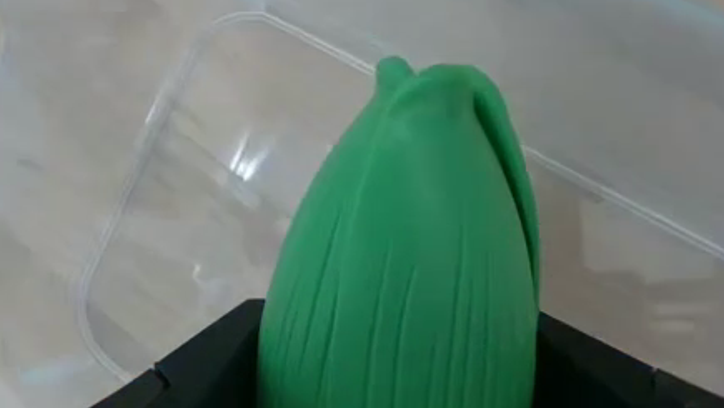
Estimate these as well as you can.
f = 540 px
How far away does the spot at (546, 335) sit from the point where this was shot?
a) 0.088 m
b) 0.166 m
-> a)
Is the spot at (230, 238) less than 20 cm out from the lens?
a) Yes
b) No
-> a)
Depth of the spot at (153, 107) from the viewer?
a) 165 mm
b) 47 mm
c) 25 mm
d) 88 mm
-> a)
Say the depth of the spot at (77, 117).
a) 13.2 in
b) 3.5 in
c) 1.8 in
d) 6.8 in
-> d)
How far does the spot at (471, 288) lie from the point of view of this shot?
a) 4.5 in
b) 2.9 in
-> b)
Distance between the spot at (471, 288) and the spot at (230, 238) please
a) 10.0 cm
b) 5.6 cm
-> a)
